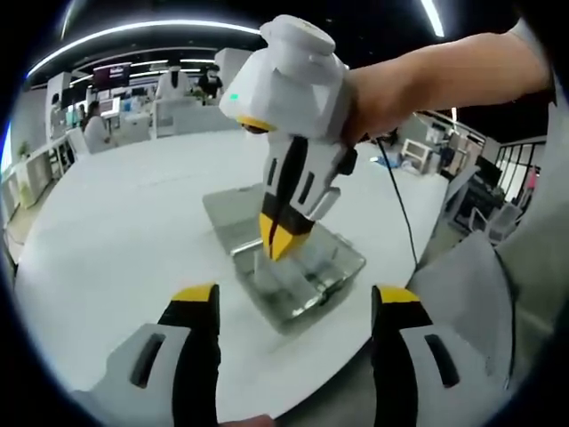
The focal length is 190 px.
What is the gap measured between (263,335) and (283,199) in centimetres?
16.6

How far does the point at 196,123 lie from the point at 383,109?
114.4 cm

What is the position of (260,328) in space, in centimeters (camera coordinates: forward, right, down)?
(19.6, -3.9, 15.1)

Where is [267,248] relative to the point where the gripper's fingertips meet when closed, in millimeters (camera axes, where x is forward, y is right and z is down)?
(62, -23, -8)

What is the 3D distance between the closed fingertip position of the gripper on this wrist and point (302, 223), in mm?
50

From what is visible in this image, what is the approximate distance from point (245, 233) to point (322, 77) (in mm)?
243

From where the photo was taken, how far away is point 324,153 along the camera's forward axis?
131 millimetres

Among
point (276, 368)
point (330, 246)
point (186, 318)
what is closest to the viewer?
point (186, 318)

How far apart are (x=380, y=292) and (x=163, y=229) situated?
0.364m

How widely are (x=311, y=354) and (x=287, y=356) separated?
0.029m

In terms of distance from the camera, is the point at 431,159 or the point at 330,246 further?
the point at 431,159

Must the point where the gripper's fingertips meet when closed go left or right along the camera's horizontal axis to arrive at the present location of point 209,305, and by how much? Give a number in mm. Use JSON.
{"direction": "left", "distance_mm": 39}

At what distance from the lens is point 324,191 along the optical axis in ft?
0.456

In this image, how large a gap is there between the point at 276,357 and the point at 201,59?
6.039 m

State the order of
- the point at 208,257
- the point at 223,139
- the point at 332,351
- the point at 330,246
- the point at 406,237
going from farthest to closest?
the point at 223,139, the point at 406,237, the point at 330,246, the point at 208,257, the point at 332,351

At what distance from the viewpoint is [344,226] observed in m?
0.414

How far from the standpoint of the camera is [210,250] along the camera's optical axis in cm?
28.9

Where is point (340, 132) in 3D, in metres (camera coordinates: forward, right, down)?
(0.119, 0.032, -0.050)

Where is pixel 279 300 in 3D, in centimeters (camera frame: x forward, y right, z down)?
(23.6, -1.7, 12.8)

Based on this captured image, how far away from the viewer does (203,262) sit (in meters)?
0.264

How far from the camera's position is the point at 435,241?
5.605ft

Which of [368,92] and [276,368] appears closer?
[368,92]

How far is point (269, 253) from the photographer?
187 mm

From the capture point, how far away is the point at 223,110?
0.345ft

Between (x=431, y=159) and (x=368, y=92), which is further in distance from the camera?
(x=431, y=159)

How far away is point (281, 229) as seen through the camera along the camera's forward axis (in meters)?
0.168

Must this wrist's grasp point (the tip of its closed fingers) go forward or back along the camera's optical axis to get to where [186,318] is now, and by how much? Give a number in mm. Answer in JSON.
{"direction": "back", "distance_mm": 60}
